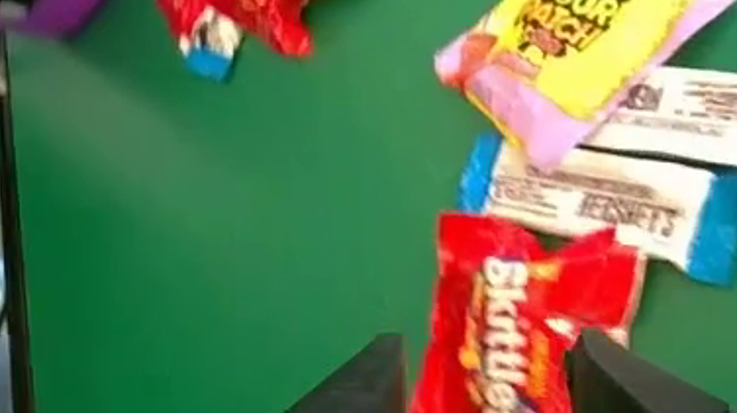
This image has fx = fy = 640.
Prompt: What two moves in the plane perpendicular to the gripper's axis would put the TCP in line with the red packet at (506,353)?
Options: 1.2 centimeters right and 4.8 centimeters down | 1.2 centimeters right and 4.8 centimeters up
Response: 1.2 centimeters right and 4.8 centimeters down

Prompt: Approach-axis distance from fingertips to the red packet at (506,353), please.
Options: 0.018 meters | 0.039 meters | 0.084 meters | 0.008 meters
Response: 0.084 meters

